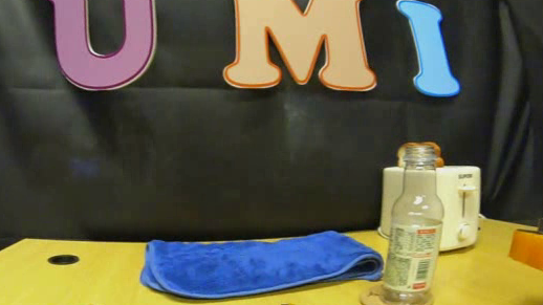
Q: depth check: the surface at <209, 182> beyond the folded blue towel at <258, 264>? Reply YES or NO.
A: YES.
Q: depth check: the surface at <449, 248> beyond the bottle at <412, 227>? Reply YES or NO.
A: YES.
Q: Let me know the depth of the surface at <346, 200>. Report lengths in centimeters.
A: Depth: 71.1 cm.
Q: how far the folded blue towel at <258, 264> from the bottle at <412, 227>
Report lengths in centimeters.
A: My estimate is 21.9 cm.
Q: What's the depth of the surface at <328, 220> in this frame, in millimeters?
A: Depth: 708 mm.
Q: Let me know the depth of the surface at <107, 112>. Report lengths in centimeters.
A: The camera is 61.1 cm from the surface at <107, 112>.
